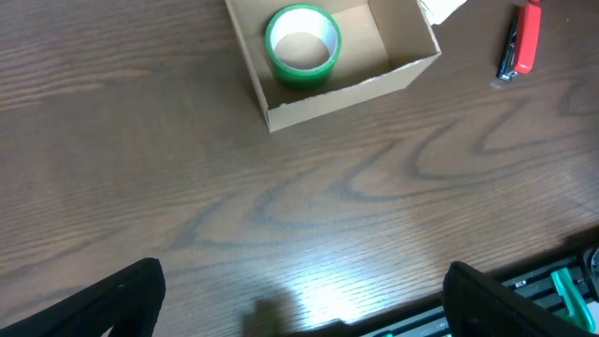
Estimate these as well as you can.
What's the planar correction from the current tool axis to the box at column 389, row 50? [cm] Use a full sentence. -> To line the gripper up with the box at column 389, row 50, it should move 11.7 centimeters to the right and 3.7 centimeters up.
Depth to the tape roll at column 300, row 18, please. [cm] Use a full sentence. -> Relative to the camera, the tape roll at column 300, row 18 sits at a depth of 37.7 centimeters.
Give the along-axis distance from the fingertip plane to the box at column 389, row 50. [cm] Use a full sentence. -> Ignoring sideways offset, the box at column 389, row 50 is ahead of the fingertips along the gripper's axis by 36.3 centimeters.
Tell me the up/down offset of the tape roll at column 300, row 18 relative to the end effector's line of sight in the wrist image. [cm] Use a full sentence. -> In the tool frame, the up-or-down offset from the tool line to the tape roll at column 300, row 18 is 7.5 centimeters up.
